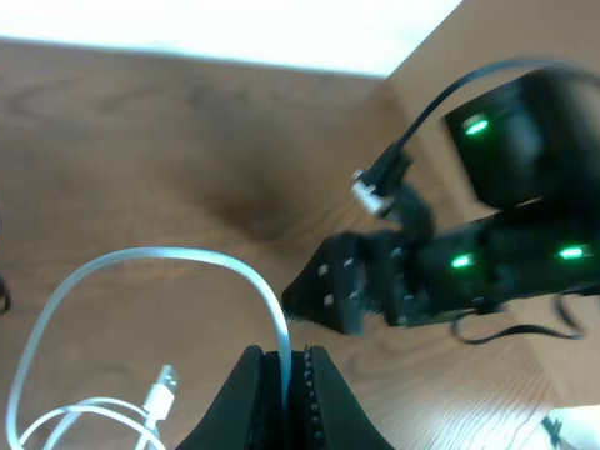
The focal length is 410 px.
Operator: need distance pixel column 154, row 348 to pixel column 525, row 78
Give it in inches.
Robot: That's roughly 16.3 in.
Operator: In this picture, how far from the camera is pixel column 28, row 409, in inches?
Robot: About 14.0 in.
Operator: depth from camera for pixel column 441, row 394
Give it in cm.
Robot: I'd say 65.3 cm.
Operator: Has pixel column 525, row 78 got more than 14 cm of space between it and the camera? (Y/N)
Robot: Y
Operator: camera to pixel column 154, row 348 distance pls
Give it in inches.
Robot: Maybe 17.3 in.
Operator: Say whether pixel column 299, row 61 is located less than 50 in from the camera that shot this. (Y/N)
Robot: Y
